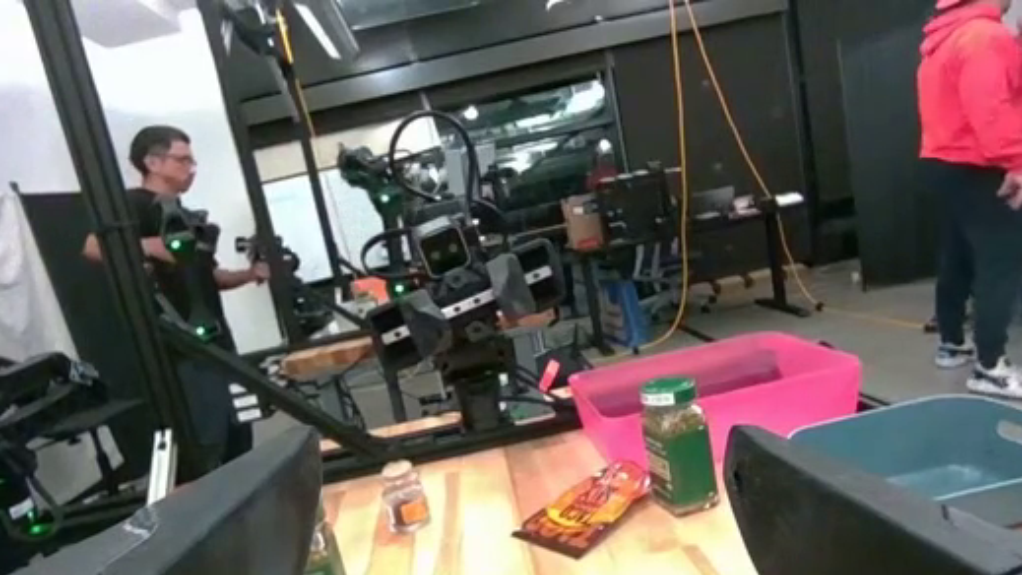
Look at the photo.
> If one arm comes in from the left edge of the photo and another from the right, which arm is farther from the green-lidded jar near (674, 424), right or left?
left
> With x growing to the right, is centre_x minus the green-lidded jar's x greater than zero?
no
